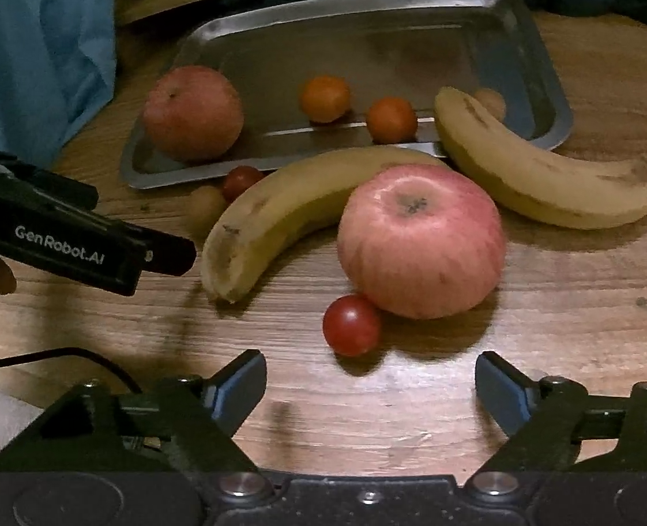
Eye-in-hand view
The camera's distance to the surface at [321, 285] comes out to 204 mm.
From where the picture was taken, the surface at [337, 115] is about 254 mm away.
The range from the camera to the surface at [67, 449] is 61 mm.
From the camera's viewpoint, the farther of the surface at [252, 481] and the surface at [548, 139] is the surface at [548, 139].
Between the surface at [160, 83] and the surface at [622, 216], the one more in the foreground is the surface at [622, 216].
